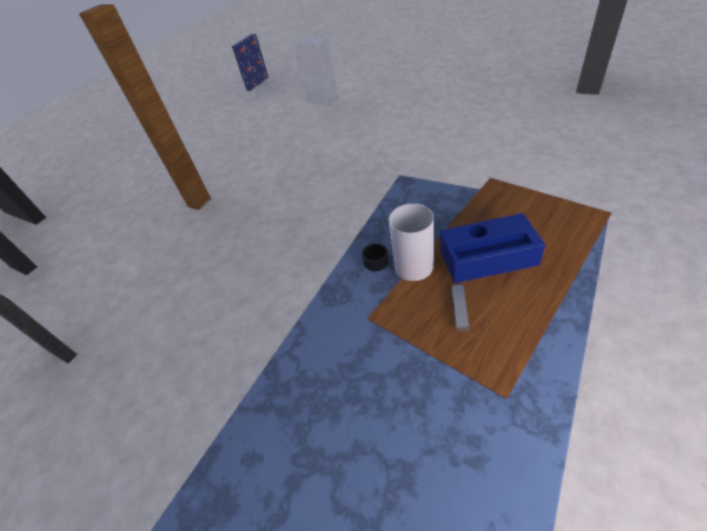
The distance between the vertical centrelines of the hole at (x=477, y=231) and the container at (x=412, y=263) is 5.4 inches.
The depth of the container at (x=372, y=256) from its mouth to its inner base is 1.0 inches.
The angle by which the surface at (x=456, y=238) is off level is 1°.
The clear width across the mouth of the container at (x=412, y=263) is 3.2 inches.
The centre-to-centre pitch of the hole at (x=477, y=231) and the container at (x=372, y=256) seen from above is 8.4 inches.
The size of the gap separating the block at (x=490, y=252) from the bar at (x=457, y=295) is 0.6 inches.
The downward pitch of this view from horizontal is 46°.
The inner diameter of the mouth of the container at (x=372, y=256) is 1.9 inches.
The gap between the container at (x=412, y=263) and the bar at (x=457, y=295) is 2.3 inches.
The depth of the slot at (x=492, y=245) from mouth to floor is 0.6 inches.
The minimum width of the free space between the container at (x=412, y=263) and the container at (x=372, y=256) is 0.6 inches.
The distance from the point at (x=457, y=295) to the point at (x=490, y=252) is 4.1 inches.
